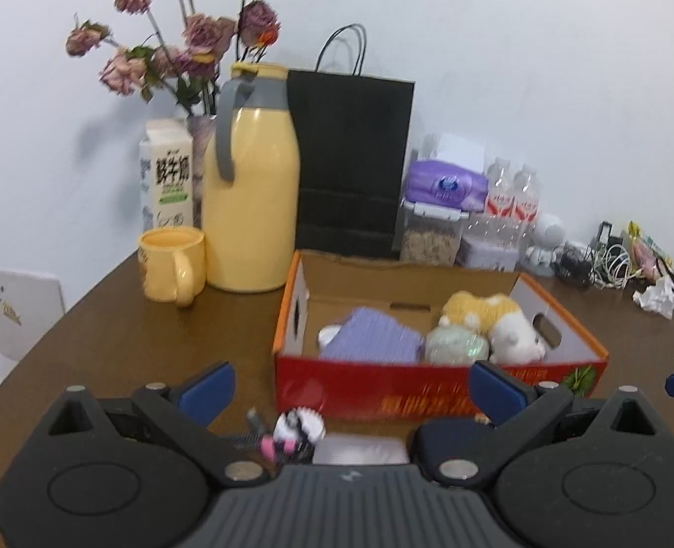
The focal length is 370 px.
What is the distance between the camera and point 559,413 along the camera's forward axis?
0.245 ft

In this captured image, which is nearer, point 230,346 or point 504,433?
point 504,433

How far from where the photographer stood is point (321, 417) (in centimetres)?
29.8

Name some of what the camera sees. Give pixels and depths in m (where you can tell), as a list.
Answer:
- black paper bag (350, 166): 0.588 m
- translucent pouch (360, 451)
- red cardboard box (404, 392): 0.286 m
- yellow mug (173, 264): 0.431 m
- yellow-and-white plush toy (498, 323): 0.397 m
- milk carton (166, 180): 0.519 m

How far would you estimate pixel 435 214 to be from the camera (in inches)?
23.03

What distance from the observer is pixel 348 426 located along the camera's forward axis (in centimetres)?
29.6

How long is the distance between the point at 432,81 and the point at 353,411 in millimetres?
615

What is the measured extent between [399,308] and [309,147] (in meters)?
0.30

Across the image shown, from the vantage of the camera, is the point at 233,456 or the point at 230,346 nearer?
the point at 233,456

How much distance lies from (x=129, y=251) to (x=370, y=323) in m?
0.62

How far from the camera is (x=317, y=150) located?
582 millimetres

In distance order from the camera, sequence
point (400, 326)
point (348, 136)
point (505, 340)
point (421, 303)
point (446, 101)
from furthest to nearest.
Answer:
point (446, 101), point (348, 136), point (421, 303), point (400, 326), point (505, 340)

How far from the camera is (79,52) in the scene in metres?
0.41

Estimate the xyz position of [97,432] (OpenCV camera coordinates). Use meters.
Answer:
(-0.054, 0.035, 0.065)

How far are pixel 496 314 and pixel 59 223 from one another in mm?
940

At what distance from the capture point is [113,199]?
69.7 cm

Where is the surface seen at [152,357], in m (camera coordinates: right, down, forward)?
(-0.196, 0.088, 0.350)

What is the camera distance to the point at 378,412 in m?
0.30
